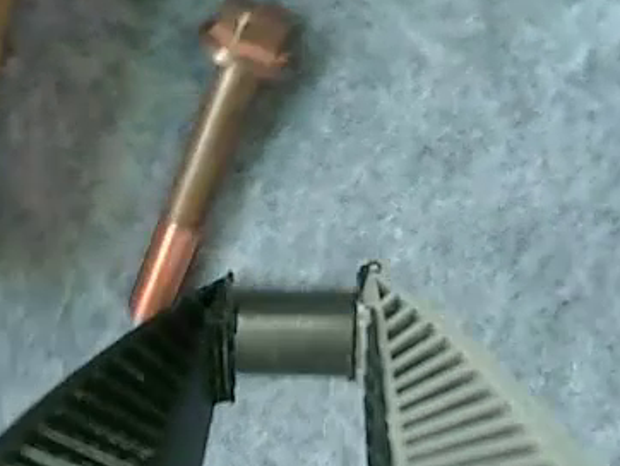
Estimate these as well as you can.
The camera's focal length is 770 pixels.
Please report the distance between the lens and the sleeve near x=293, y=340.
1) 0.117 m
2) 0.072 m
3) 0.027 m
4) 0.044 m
1
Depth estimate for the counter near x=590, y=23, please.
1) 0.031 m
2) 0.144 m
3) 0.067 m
2
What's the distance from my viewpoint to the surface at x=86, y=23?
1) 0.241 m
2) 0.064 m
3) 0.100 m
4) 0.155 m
4
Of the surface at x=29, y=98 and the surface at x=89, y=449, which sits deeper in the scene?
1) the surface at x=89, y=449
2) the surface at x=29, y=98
2
